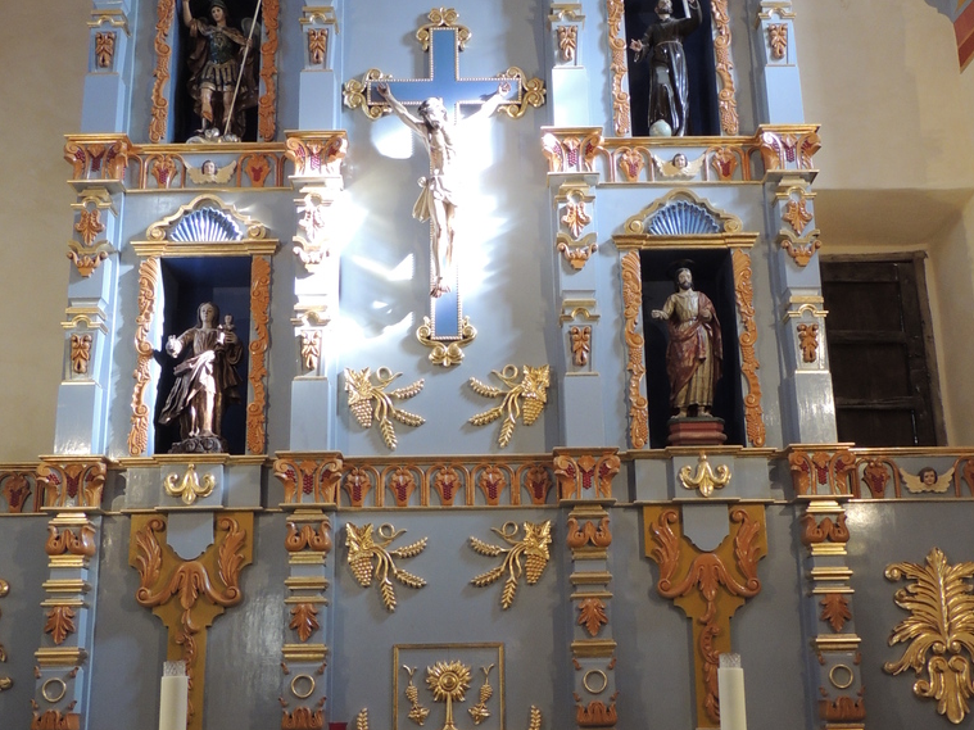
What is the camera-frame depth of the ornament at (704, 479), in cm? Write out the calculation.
Edges: (683, 466), (723, 487)
True span across the view ≈ 25.9 cm
Span in the image = √((723 − 683)² + (487 − 466)²) = 45 px
Focal length ≈ 1140 px
Depth = focal length × true span ÷ span in the image = 1140 × 25.9 ÷ 45 = 656.1 cm
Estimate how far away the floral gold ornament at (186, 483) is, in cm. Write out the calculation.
Edges: (168, 494), (214, 474)
True span across the view ≈ 29.2 cm
Span in the image = √((214 − 168)² + (494 − 474)²) = 50 px
Depth = focal length × true span ÷ span in the image = 1140 × 29.2 ÷ 50 = 665.8 cm
